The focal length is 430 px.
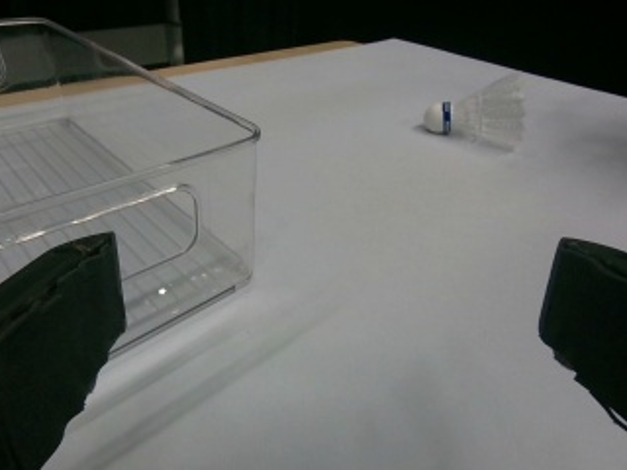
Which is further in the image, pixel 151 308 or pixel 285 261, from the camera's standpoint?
pixel 285 261

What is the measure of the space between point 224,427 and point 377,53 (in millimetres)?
564

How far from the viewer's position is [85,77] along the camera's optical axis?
28.1 centimetres

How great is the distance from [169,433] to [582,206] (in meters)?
0.305

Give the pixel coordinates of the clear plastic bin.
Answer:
(73, 214)

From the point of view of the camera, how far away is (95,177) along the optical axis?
0.272 m

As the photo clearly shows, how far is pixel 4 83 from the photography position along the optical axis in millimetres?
307

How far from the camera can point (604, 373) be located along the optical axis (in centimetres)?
7.6

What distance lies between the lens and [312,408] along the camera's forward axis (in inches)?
6.35

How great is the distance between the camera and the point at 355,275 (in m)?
0.225

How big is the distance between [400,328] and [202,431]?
0.320ft

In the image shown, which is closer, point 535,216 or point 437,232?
point 437,232

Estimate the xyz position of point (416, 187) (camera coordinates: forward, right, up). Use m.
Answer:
(0.308, 0.073, 0.034)

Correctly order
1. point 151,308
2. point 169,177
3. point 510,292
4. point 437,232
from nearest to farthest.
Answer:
point 169,177
point 151,308
point 510,292
point 437,232

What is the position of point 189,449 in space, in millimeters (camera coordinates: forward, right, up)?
(143, -43, -74)

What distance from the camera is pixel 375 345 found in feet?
0.621

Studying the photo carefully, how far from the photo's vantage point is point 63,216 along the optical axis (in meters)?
0.124

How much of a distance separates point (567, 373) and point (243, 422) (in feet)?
0.458

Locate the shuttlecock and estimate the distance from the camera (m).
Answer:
(477, 112), 0.389 m
